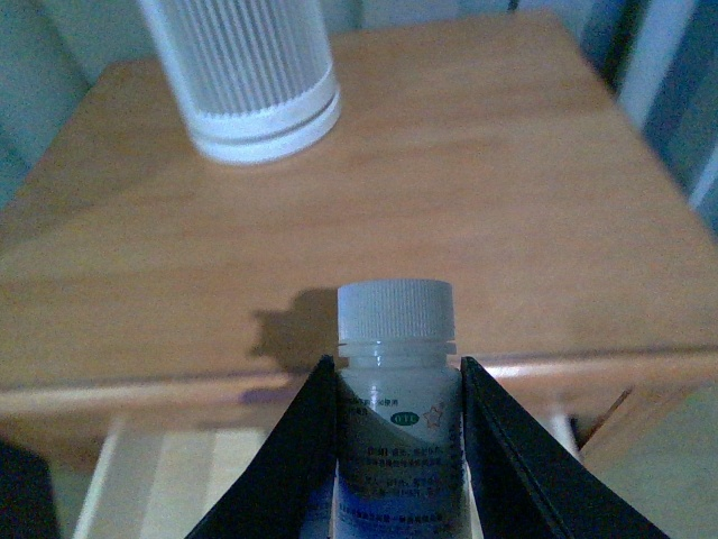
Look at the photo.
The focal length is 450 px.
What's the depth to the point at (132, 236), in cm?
The depth is 31.2 cm.
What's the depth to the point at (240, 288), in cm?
The depth is 26.9 cm.
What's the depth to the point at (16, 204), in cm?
The depth is 35.1 cm.
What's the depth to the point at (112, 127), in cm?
The depth is 41.4 cm.
